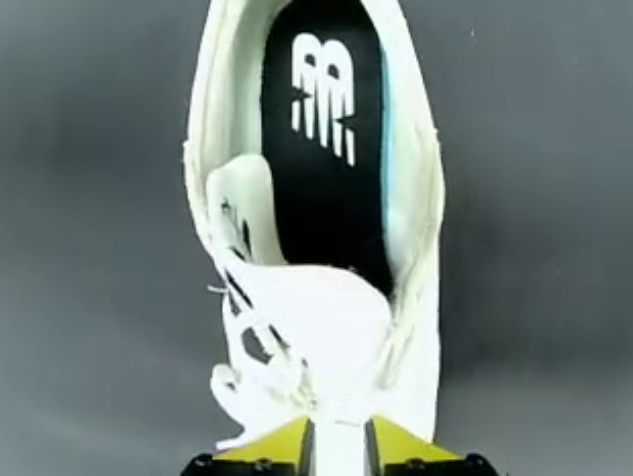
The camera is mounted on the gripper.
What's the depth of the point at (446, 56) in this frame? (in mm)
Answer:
Roughly 210 millimetres.
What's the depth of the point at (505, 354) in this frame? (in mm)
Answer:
Roughly 230 millimetres.
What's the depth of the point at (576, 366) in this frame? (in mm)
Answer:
Roughly 227 millimetres.
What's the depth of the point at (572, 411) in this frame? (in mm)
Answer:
Roughly 231 millimetres.
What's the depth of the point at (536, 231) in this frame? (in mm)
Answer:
Roughly 219 millimetres.
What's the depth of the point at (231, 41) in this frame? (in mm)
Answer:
Roughly 145 millimetres.
